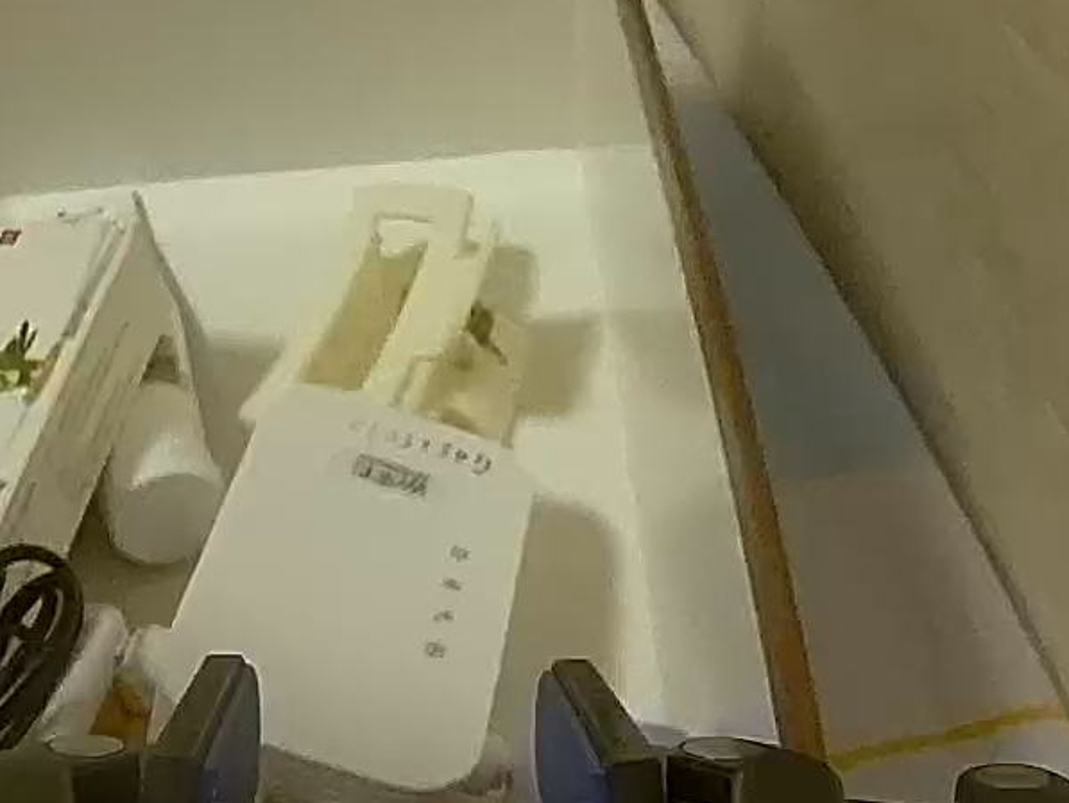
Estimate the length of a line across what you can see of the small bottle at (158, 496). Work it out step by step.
Real size ~ 4.2 cm
Edges: (138, 564), (191, 391)
Size in pixels = sqrt((191 - 138)**2 + (564 - 391)**2) = 181 px
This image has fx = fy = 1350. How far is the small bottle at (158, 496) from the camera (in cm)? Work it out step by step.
Depth = focal length * real size / size in pixels = 1350 * 4.2 / 181 = 31.3 cm
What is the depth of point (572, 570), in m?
0.29
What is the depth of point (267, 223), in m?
0.38
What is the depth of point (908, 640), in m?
0.28
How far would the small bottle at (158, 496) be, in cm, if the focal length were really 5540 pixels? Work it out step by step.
Depth = focal length * real size / size in pixels = 5540 * 4.2 / 181 = 128.6 cm
